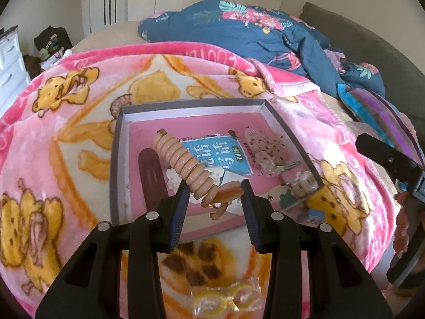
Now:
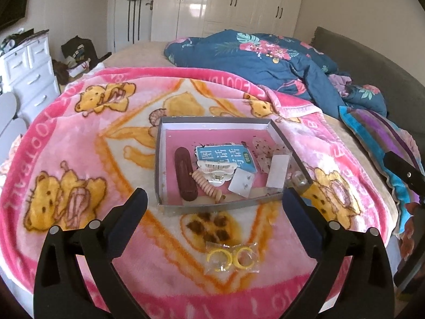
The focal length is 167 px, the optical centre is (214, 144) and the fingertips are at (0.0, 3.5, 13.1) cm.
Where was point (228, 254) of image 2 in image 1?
[221, 298]
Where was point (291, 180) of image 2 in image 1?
[298, 185]
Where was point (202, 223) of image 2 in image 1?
[183, 257]
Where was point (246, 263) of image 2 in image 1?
[244, 303]
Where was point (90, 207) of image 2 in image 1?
[49, 240]
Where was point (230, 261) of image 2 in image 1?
[224, 305]
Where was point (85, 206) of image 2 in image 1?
[44, 238]
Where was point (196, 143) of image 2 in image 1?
[168, 138]
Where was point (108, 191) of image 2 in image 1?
[65, 217]
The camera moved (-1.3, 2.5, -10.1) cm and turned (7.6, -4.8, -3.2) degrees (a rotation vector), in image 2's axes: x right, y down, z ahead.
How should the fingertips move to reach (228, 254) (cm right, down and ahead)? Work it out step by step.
In image 1: (221, 298)
Lens distortion: too large to triangulate
Estimated depth ≈ 20.1 cm
Right of the camera ≈ 2.0 cm
Down from the camera ≈ 15.8 cm
From the fingertips = (right, down, depth) − fingertips = (2.0, 15.8, 20.1) − (0.0, 3.5, 13.1) = (2.0, 12.3, 7.0) cm
Between the fingers? no
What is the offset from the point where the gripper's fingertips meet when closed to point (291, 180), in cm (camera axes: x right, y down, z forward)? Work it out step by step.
In image 1: (298, 185)
Lens distortion: noticeable, but triangulation still works here
Corrected for the turn = (298, 185) rotated by (-7.6, 4.8, 3.2) degrees = (317, 218)
Parallax in y = 218 − 180 = 38 px
Pixels from centre = 218 − 144 = 74 px
Depth = (focal length × move down − pixels from centre × move ahead) / parallax = (167 × 2.5 − 74 × (-10.1)) / 38 = (417.5 − (-747.4)) / 38 = 1164.9 / 38 = 30.7 cm
Right of the camera ≈ 15.6 cm
Down from the camera ≈ 7.3 cm
From the fingertips = (right, down, depth) − fingertips = (15.6, 7.3, 30.7) − (0.0, 3.5, 13.1) = (15.6, 3.8, 17.6) cm
Between the fingers? no
